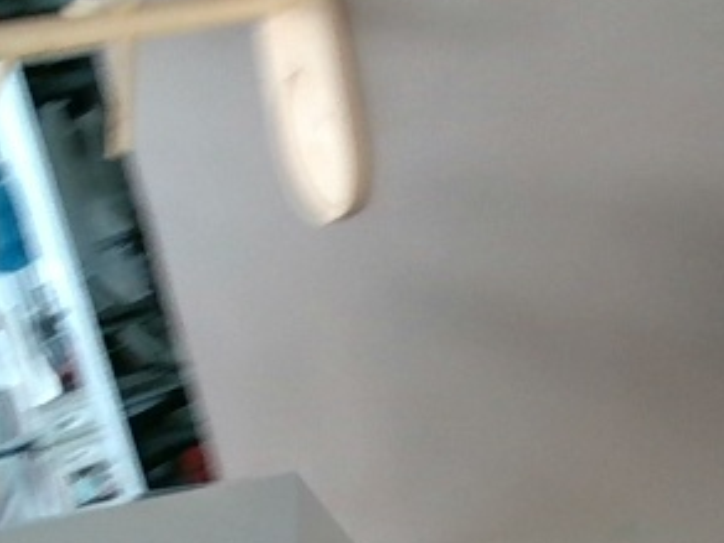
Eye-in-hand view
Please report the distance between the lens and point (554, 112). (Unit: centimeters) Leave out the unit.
55.4
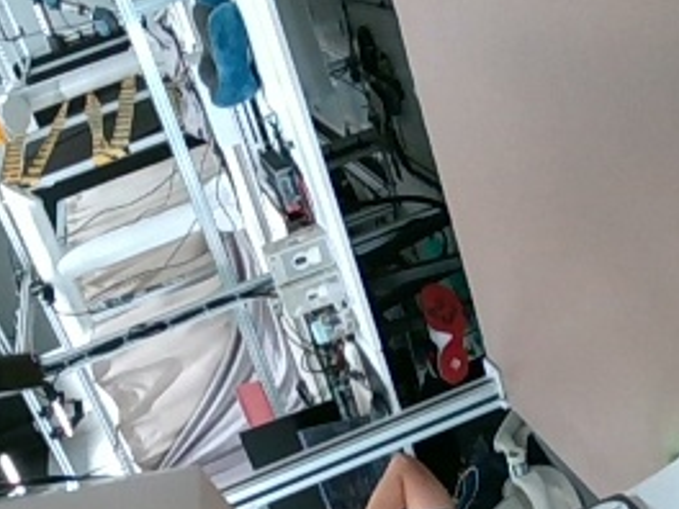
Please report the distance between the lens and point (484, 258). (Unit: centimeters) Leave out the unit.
139.4
